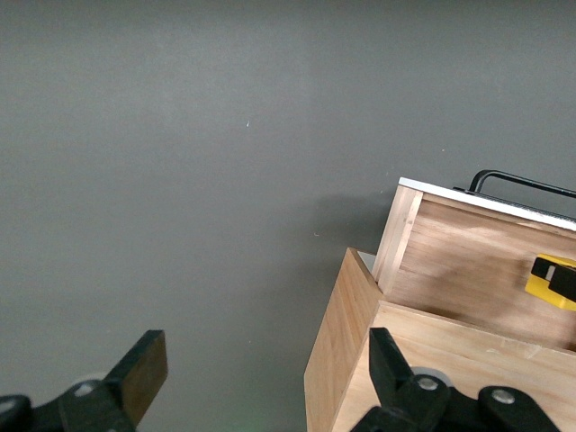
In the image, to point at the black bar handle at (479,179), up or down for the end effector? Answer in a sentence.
Move up in the image.
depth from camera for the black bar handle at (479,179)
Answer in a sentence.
It's about 39.9 cm away.
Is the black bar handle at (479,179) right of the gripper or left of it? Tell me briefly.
Right, judging by the image.
